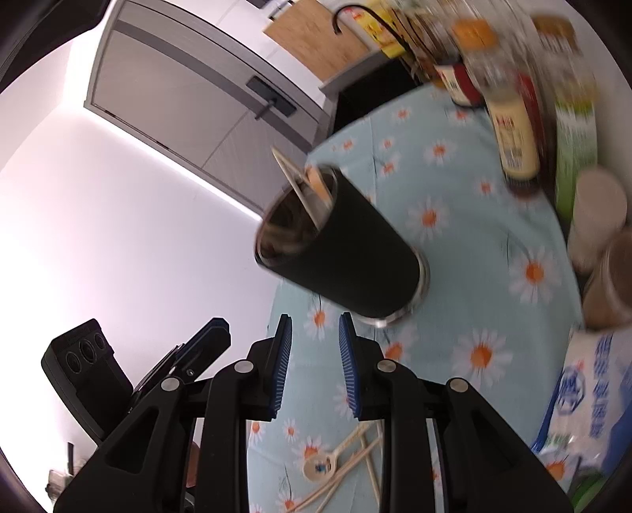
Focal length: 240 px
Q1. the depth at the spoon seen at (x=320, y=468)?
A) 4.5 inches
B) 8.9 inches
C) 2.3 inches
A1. B

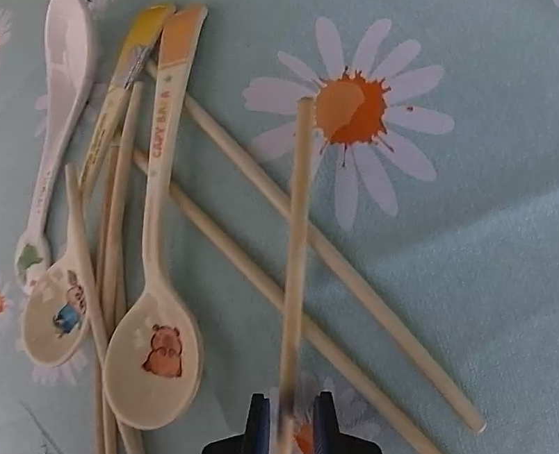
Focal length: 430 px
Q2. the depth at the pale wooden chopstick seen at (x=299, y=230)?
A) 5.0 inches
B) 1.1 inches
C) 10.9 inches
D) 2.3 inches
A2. A

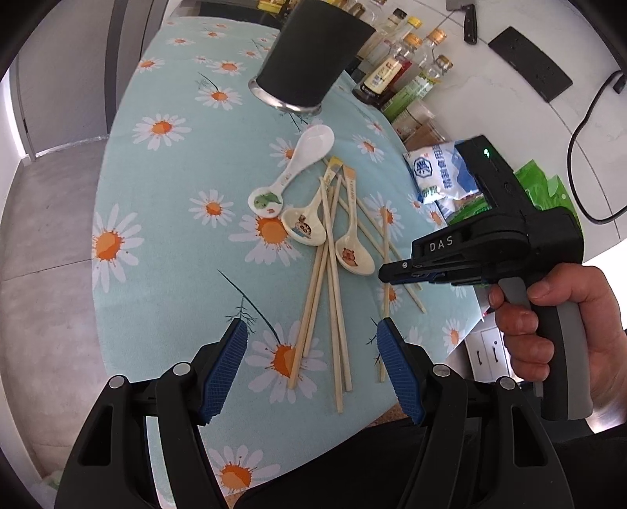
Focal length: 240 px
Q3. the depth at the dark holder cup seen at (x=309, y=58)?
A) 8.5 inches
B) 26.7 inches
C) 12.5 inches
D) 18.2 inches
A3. A

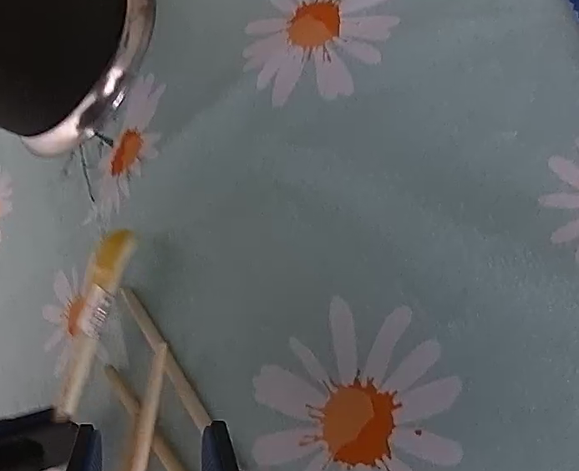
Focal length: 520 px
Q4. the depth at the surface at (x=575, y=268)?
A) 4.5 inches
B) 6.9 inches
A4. A

